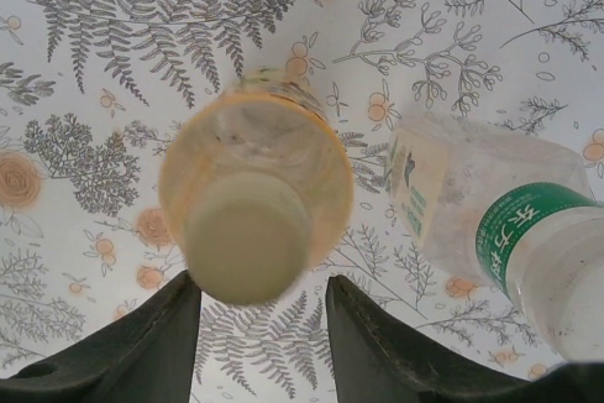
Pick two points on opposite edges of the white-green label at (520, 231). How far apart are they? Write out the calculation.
Real size ≈ 3.8 cm
Edges: (483, 271), (564, 186)
Size in the image = √((564 - 483)² + (271 - 186)²) = 117 px
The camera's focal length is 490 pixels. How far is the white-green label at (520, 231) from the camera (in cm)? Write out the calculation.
Depth = focal length · real size / size in the image = 490 · 3.8 / 117 = 15.9 cm
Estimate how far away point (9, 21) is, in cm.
30.5
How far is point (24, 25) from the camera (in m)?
0.305
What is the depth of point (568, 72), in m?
0.291
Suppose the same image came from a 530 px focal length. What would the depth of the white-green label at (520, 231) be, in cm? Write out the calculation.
Depth = focal length · real size / size in the image = 530 · 3.8 / 117 = 17.2 cm
